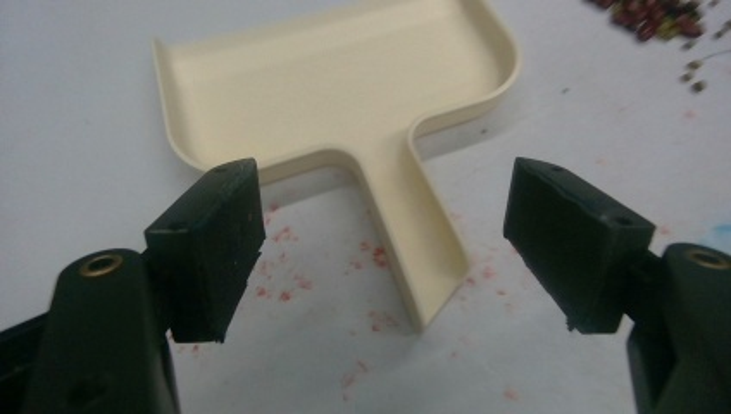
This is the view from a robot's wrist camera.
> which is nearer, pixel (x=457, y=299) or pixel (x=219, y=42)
Pixel (x=457, y=299) is closer to the camera.
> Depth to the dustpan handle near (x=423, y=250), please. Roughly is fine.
Somewhere near 16 cm.
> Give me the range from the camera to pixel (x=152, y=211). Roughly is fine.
That's 17 cm.
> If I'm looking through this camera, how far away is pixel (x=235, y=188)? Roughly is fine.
Roughly 9 cm from the viewpoint.
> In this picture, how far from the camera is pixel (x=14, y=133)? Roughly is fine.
18 cm, roughly.
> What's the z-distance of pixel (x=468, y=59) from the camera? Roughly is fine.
Pixel (x=468, y=59) sits about 20 cm away.
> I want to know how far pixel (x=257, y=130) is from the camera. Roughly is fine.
Depth: 18 cm.
